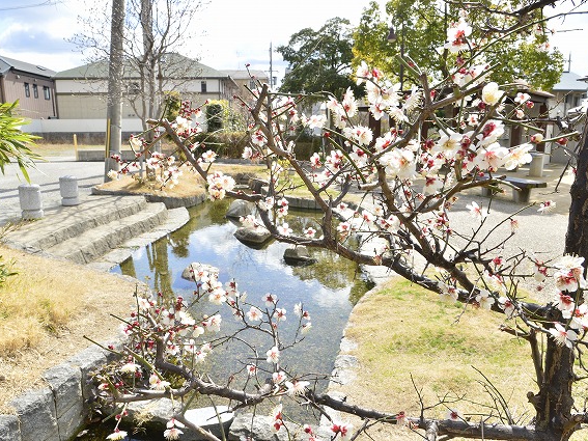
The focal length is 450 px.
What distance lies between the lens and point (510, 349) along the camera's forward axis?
388cm

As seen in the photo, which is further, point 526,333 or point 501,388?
point 501,388

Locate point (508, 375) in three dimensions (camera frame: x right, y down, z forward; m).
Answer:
(1.68, 1.21, 3.47)

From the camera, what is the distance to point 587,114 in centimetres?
159

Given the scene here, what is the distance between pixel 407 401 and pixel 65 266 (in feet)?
14.4

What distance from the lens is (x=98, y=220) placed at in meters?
8.15

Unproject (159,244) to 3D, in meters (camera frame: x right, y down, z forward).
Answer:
(-2.49, 0.44, 8.30)

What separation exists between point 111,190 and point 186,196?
1.79m

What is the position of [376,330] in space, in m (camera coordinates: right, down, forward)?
(0.82, 1.09, 4.40)

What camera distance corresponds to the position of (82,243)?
7.02 meters

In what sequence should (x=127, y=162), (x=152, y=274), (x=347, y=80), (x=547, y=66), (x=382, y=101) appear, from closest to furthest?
(x=382, y=101) → (x=127, y=162) → (x=152, y=274) → (x=547, y=66) → (x=347, y=80)

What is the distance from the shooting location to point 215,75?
107 ft

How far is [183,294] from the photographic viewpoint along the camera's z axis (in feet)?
19.7

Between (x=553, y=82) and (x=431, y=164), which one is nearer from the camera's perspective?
(x=431, y=164)

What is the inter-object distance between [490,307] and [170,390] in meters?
1.35

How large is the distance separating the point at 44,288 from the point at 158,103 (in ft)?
30.9

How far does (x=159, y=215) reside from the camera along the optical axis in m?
9.62

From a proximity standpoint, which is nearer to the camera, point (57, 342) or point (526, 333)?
point (526, 333)

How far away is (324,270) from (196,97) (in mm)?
12956

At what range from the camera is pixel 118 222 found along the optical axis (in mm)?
8553

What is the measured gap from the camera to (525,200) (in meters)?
10.6

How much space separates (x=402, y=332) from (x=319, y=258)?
137 inches

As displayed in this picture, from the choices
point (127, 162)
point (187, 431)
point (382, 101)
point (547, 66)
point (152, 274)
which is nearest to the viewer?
point (382, 101)
